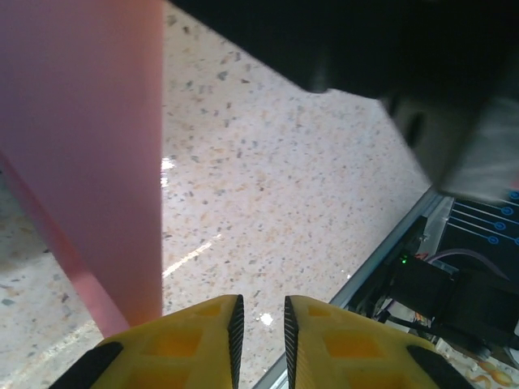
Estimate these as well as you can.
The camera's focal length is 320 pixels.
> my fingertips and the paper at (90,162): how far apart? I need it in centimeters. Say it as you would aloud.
seven centimetres
